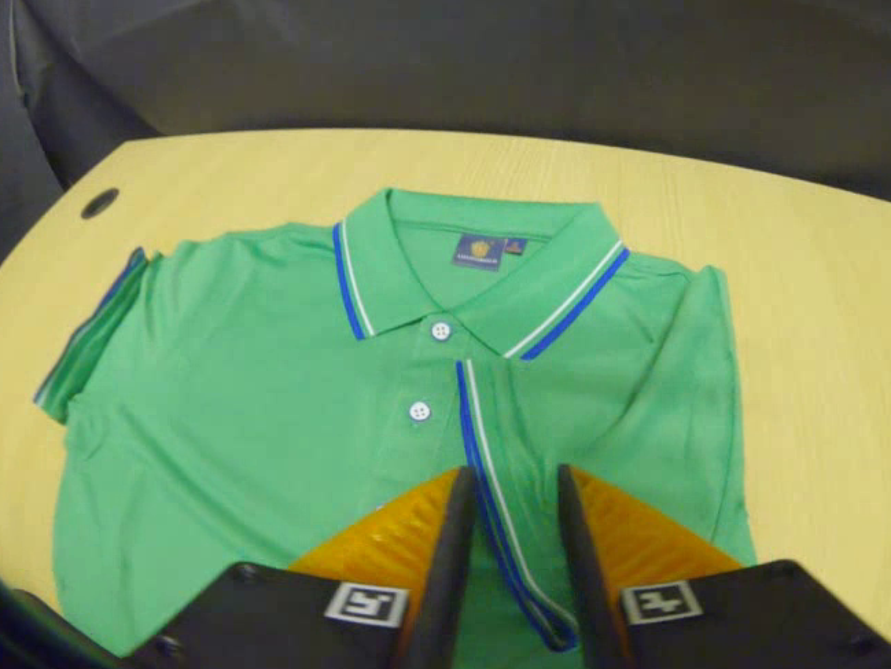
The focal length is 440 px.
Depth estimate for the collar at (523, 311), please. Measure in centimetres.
around 23.0 centimetres

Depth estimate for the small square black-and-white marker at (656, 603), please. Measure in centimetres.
around 5.9 centimetres

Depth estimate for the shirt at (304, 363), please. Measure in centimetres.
around 20.6 centimetres

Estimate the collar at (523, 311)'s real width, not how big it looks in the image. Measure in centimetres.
around 15.6 centimetres

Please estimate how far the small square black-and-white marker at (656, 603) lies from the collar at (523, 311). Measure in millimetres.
around 180 millimetres

